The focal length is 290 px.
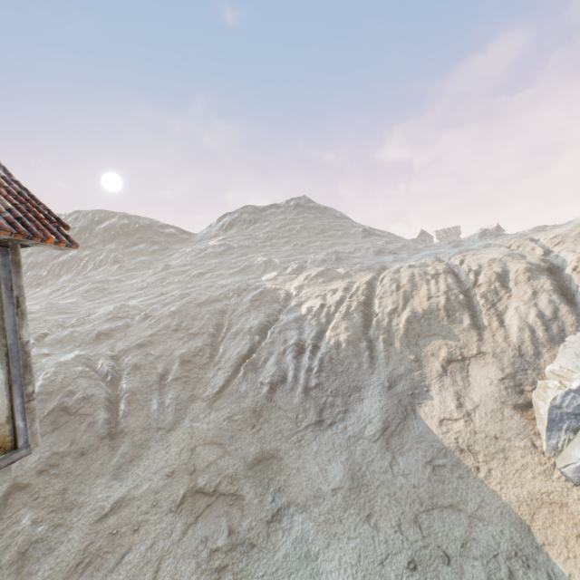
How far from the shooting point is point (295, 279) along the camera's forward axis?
158 ft

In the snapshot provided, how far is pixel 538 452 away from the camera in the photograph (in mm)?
13656

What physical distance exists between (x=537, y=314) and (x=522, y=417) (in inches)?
374

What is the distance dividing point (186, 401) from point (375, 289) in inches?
1006

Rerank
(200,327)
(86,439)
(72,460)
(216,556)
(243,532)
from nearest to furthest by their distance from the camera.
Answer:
(216,556)
(243,532)
(72,460)
(86,439)
(200,327)

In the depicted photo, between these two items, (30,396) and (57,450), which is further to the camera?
(57,450)

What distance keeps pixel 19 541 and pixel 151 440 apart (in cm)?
706

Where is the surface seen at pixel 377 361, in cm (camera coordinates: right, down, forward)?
(712, 580, 2362)

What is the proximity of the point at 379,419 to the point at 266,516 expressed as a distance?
847 centimetres

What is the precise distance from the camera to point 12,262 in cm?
424

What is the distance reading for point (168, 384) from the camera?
81.1ft

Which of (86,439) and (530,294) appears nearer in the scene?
(86,439)

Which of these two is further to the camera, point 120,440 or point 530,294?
point 530,294

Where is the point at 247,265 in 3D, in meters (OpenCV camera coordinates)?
(-8.81, -5.02, 60.59)

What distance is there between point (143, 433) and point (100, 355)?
13.1 metres

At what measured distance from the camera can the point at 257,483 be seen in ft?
51.9

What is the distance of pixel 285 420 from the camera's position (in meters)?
19.8

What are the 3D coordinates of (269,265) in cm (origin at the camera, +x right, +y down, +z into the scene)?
(-413, -486, 5872)

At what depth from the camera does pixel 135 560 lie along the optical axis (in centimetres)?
1265

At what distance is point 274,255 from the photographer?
223 feet

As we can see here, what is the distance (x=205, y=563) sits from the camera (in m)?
12.1

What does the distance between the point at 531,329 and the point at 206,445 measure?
23.8 metres

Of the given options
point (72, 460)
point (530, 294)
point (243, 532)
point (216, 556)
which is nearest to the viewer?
point (216, 556)
